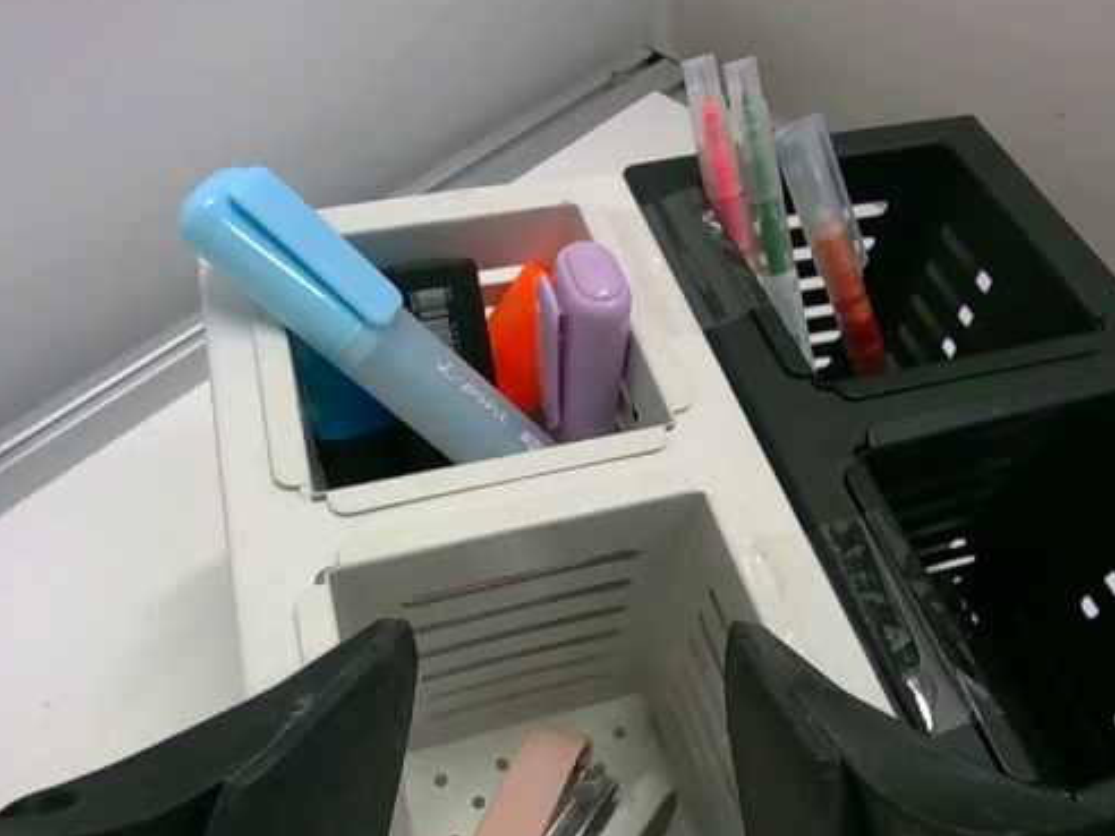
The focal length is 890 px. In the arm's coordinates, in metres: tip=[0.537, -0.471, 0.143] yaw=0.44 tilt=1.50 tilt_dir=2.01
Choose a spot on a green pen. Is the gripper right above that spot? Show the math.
Green pen: at (771, 252)
Spot straight below the gripper: (561, 814)
Offset right in the picture: about 0.051 m
Offset up in the picture: about 0.125 m
Picture right, in the arm's axes = (cos(yaw), sin(yaw)) = (cos(0.44), sin(0.44)) = (0.905, 0.426)
Picture up, in the arm's axes = (-sin(yaw), cos(yaw)) = (-0.426, 0.905)
Move = offset right * picture right + offset up * picture up = 0.051 * (0.905, 0.426) + 0.125 * (-0.426, 0.905) = (-0.007, 0.135) m
Goal = tip + move = (0.537, -0.471) + (-0.007, 0.135) = (0.530, -0.336) m
Distance to move = sqrt((-0.007)^2 + 0.135^2) = 0.135 m
Lined up (within 0.02 m)? 0.135 >= 0.02, so no
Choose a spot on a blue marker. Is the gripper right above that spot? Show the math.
Blue marker: at (243, 218)
Spot straight below the gripper: (561, 814)
Offset right in the picture: about -0.067 m
Offset up in the picture: about 0.081 m
Picture right, in the arm's axes = (cos(yaw), sin(yaw)) = (cos(0.44), sin(0.44)) = (0.905, 0.426)
Picture up, in the arm's axes = (-sin(yaw), cos(yaw)) = (-0.426, 0.905)
Move = offset right * picture right + offset up * picture up = -0.067 * (0.905, 0.426) + 0.081 * (-0.426, 0.905) = (-0.095, 0.045) m
Goal = tip + move = (0.537, -0.471) + (-0.095, 0.045) = (0.442, -0.426) m
Distance to move = sqrt((-0.095)^2 + 0.045^2) = 0.105 m
Lined up (within 0.02 m)? 0.105 >= 0.02, so no
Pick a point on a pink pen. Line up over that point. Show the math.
Pink pen: at (701, 75)
Spot straight below the gripper: (561, 814)
Offset right in the picture: about 0.029 m
Offset up in the picture: about 0.143 m
Picture right, in the arm's axes = (cos(yaw), sin(yaw)) = (cos(0.44), sin(0.44)) = (0.905, 0.426)
Picture up, in the arm's axes = (-sin(yaw), cos(yaw)) = (-0.426, 0.905)
Move = offset right * picture right + offset up * picture up = 0.029 * (0.905, 0.426) + 0.143 * (-0.426, 0.905) = (-0.035, 0.142) m
Goal = tip + move = (0.537, -0.471) + (-0.035, 0.142) = (0.502, -0.329) m
Distance to move = sqrt((-0.035)^2 + 0.142^2) = 0.146 m
Lined up before the move (within 0.02 m)? 0.146 >= 0.02, so no
